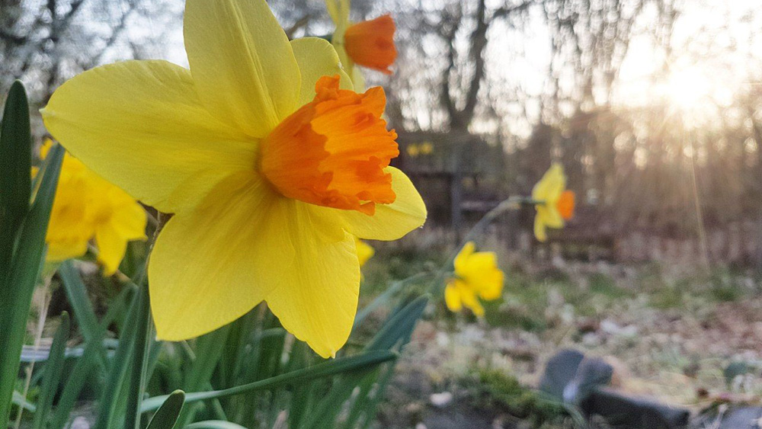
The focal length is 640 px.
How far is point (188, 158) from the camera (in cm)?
23.0
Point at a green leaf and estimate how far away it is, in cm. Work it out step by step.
Location: (288, 378)
Opposite edges: (142, 410), (395, 355)
Size in the image = sqrt((395 - 142)**2 + (410 - 355)**2) = 259 px
Real size ~ 11.5 cm
Depth = focal length * real size / size in the image = 640 * 11.5 / 259 = 28.4 cm
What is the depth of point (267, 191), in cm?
24.1
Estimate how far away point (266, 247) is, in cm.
23.8
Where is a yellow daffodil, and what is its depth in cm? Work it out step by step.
Location: (91, 216)
Opposite edges: (41, 149), (122, 257)
Size in the image = sqrt((122 - 41)**2 + (257 - 149)**2) = 135 px
Real size ~ 7.3 cm
Depth = focal length * real size / size in the image = 640 * 7.3 / 135 = 34.6 cm
